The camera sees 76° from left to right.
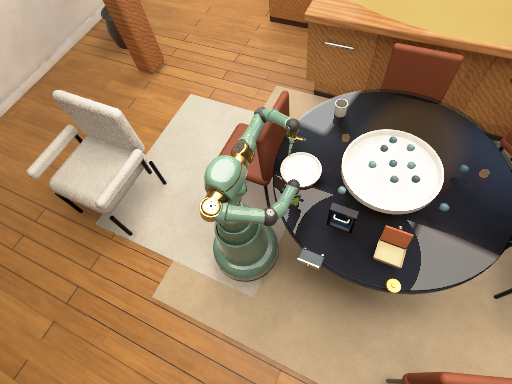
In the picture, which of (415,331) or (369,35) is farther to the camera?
(369,35)

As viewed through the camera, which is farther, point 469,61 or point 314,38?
point 314,38

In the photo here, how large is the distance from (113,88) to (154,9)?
1.423 m

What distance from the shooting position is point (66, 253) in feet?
8.855

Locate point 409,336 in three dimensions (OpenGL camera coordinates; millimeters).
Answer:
(991, -933, -2126)

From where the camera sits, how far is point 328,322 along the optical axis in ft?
7.279

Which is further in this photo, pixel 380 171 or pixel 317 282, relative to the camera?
pixel 317 282

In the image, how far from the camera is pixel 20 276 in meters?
2.643

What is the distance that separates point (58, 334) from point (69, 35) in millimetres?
3476

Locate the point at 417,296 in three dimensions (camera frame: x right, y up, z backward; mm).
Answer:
(1098, -710, -2238)

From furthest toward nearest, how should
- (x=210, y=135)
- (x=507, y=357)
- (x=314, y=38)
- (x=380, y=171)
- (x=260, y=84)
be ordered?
(x=260, y=84) → (x=210, y=135) → (x=314, y=38) → (x=507, y=357) → (x=380, y=171)

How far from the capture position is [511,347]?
6.683 feet

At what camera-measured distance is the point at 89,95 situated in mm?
3607

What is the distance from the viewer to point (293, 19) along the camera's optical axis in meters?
3.736

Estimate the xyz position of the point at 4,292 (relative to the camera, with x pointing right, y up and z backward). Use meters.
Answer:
(-1.979, -0.791, -2.591)

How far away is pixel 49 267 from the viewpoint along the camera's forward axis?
2.654m

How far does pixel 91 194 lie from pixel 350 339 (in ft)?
6.678

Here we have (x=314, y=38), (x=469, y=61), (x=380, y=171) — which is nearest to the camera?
(x=380, y=171)

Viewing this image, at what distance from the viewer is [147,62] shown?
3503 millimetres

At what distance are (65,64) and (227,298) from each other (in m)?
3.447

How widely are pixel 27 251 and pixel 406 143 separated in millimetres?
3012

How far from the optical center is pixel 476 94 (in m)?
2.491

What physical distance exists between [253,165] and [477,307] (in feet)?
5.765
